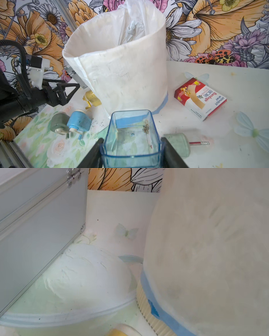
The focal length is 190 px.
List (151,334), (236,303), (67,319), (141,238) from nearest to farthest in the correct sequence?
(236,303) < (67,319) < (151,334) < (141,238)

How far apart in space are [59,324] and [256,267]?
22.3cm

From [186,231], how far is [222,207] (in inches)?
1.23

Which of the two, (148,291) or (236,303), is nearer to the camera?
(236,303)

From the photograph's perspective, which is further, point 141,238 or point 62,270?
point 141,238

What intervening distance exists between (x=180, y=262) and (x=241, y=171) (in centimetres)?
7.1

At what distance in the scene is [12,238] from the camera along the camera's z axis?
195mm

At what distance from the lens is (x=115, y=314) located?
28.1 cm

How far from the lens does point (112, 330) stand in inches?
7.35

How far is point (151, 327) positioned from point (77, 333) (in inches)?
4.12

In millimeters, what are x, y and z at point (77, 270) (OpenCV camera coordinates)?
(-95, 28, 313)

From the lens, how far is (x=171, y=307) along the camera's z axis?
19.9 centimetres

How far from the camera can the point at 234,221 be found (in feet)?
0.426

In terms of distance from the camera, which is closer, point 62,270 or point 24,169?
point 24,169

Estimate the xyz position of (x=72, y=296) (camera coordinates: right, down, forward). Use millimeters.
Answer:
(-93, 63, 281)

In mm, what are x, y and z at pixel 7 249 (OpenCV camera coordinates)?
(-142, -4, 193)

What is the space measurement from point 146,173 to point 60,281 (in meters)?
0.308

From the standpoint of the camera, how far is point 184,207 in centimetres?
15.7

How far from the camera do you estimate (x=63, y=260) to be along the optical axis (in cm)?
31.7

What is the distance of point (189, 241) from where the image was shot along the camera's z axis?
0.524 feet

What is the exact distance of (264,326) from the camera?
5.49 inches

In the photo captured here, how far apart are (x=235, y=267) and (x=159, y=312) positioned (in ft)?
0.328

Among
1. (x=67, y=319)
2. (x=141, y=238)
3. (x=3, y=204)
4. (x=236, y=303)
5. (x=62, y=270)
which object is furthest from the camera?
(x=141, y=238)
